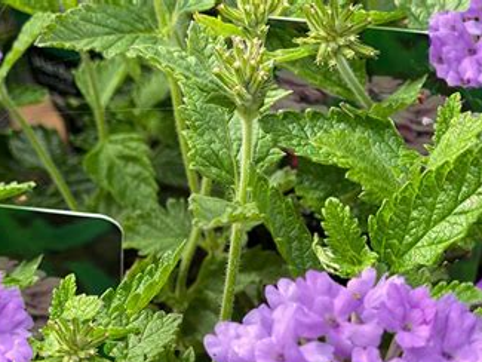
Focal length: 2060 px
In this photo, of the plastic plant tag near (51, 241) and pixel (407, 309), the one closer to the camera is pixel (407, 309).
Measured from the camera, the closer of pixel (51, 244) and pixel (340, 294) is pixel (340, 294).
Seen from the camera, the small green leaflet near (347, 146) lies at a depth of 41 centimetres.
The z-distance from the camera to the green stem near (238, 226) is 42 centimetres.
Pixel (454, 184) has a depth from the camera of 38 centimetres.
